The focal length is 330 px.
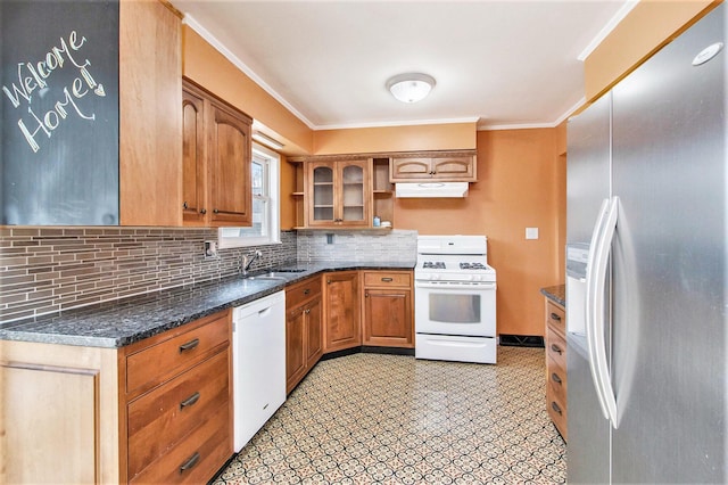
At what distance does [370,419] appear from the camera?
7.30 feet

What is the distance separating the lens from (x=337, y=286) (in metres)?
3.29

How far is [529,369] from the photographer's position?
303 centimetres

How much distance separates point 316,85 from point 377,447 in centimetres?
260

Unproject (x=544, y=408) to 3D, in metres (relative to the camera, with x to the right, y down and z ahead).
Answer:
(1.28, 1.18, 2.35)

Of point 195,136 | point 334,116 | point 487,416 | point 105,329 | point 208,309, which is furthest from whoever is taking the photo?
point 334,116

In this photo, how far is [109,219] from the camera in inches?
54.4

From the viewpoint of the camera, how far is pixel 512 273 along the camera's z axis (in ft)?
12.3

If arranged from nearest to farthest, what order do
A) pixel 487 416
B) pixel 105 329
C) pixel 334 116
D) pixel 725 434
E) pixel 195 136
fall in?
pixel 725 434 → pixel 105 329 → pixel 195 136 → pixel 487 416 → pixel 334 116

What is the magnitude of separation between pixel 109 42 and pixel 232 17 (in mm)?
660

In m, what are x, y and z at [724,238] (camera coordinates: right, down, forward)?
(0.70, -0.01, 0.64)

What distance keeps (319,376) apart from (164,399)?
1.72m

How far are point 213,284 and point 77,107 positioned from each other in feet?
4.36

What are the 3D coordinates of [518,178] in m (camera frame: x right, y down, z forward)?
(1.73, -0.72, 3.70)

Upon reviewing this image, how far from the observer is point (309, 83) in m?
2.60

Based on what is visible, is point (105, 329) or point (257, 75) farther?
point (257, 75)

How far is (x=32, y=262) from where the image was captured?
4.69ft

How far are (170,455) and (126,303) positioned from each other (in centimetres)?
78

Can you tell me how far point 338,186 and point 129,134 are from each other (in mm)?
2376

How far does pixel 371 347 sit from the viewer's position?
136 inches

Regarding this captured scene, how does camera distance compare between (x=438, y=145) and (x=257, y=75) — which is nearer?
(x=257, y=75)

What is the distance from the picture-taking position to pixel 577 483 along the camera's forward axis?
130 centimetres

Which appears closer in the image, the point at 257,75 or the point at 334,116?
the point at 257,75
